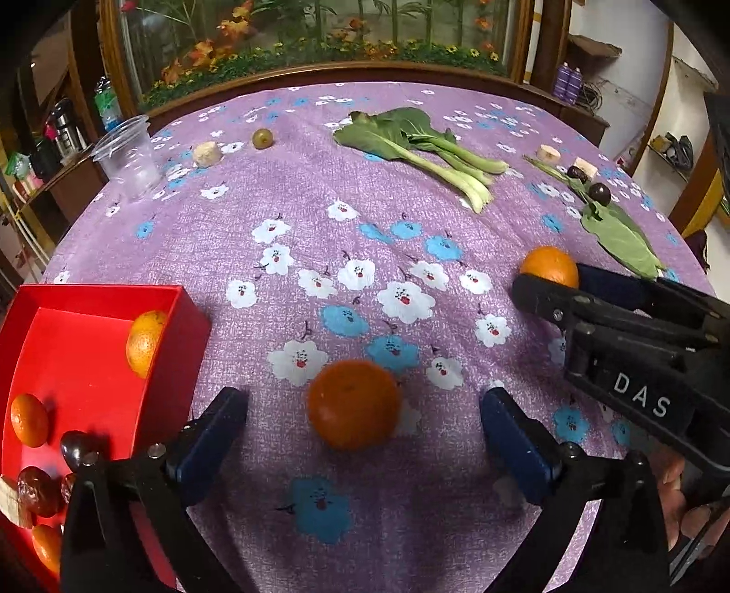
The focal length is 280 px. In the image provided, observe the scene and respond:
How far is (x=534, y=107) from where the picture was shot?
0.416 metres

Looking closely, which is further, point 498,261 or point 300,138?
point 300,138

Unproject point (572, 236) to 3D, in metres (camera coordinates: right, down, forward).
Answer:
(0.168, -0.057, 0.176)

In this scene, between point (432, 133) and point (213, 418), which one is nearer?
point (213, 418)

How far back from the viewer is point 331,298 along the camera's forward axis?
140 mm

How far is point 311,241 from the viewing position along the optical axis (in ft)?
0.538

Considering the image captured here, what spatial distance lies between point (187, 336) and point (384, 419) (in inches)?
3.66

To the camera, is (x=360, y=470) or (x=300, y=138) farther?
(x=300, y=138)

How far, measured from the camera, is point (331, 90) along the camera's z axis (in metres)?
0.391

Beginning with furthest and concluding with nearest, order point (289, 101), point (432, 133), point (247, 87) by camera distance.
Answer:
point (247, 87) → point (289, 101) → point (432, 133)

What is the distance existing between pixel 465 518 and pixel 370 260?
5.24 inches

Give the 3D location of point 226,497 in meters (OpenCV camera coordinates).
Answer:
(-0.057, 0.078, 0.086)

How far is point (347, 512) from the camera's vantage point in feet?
0.282

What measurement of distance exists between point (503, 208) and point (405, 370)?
5.96 inches

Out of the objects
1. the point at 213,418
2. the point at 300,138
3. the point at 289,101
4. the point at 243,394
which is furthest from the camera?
the point at 289,101

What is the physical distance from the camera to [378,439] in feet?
0.289

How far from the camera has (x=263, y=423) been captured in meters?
0.106

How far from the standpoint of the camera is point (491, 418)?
9.7 cm

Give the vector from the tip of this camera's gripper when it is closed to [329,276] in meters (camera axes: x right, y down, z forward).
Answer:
(-0.018, -0.051, 0.018)

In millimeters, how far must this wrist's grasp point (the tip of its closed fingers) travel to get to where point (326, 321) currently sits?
33

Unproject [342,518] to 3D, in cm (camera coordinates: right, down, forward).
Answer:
(-0.8, 8.0, 8.4)

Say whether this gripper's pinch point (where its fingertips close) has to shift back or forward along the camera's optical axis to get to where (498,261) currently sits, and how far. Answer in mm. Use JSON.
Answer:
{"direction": "forward", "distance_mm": 25}

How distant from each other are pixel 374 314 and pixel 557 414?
0.105 metres

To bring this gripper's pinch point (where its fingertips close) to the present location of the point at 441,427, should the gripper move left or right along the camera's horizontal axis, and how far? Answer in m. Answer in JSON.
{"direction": "right", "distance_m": 0.032}

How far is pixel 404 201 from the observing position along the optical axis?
185mm

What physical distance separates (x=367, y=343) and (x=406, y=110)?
26.0 cm

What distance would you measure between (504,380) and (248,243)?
0.165 m
